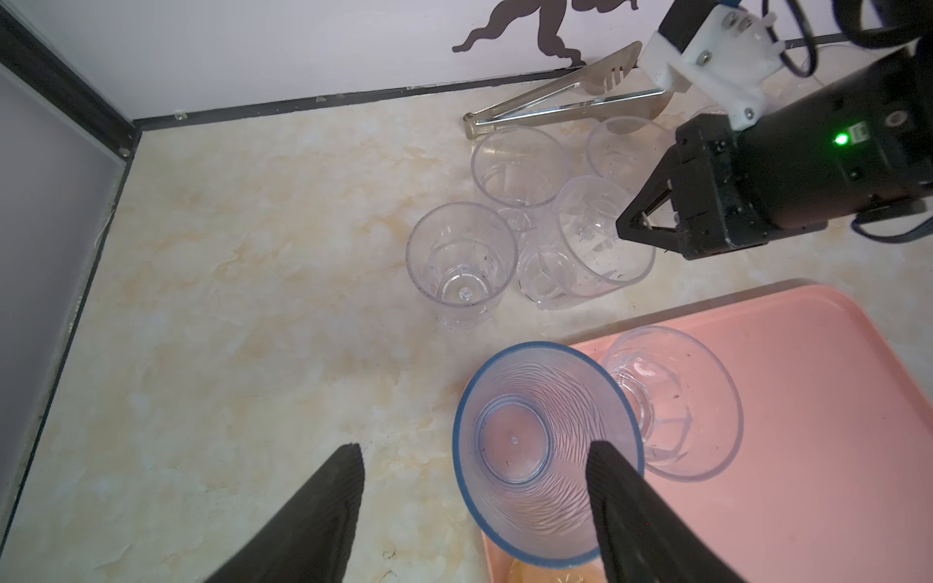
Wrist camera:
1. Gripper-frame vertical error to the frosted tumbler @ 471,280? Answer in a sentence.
The up/down offset of the frosted tumbler @ 471,280 from the tool axis, in the end effector's frame, is 61 millimetres down.
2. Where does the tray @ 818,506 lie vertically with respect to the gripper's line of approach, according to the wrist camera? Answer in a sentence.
The vertical component of the tray @ 818,506's offset from the gripper axis, in the wrist image, is 171 millimetres down.
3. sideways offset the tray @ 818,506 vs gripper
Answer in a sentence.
Relative to the jaws, the side-to-side position of the tray @ 818,506 is 266 millimetres to the right.
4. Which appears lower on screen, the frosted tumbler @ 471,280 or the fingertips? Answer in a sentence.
The fingertips are lower in the image.
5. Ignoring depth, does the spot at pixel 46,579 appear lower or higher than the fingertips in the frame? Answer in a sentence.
The spot at pixel 46,579 is lower in the frame.
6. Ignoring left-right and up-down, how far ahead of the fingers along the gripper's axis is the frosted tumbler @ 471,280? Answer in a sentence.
The forward distance from the fingertips along the tool axis to the frosted tumbler @ 471,280 is 230 millimetres.
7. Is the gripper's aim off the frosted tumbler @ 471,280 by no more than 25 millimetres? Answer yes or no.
no
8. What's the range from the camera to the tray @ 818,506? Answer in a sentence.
The distance between the lens and the tray @ 818,506 is 249 millimetres.
